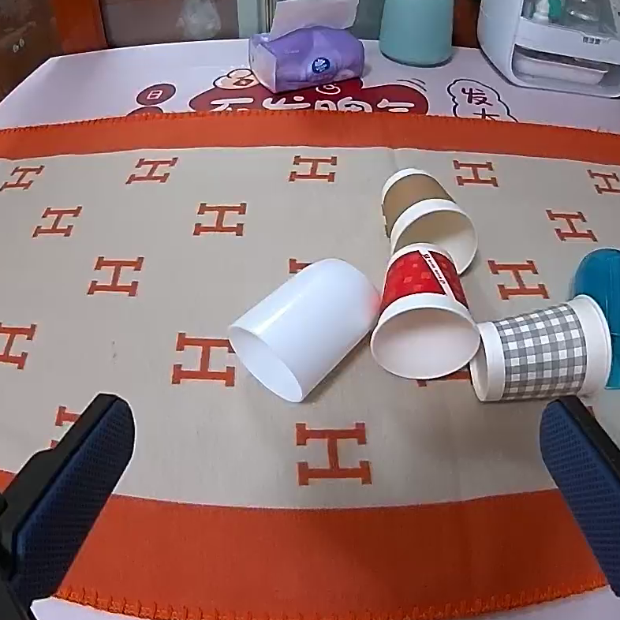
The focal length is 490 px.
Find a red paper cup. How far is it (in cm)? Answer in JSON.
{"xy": [423, 334], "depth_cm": 30.9}
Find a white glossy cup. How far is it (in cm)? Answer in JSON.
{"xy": [309, 324], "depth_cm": 29.9}
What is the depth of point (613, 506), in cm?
7.1
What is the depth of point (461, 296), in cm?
31.2
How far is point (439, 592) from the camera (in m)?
0.23
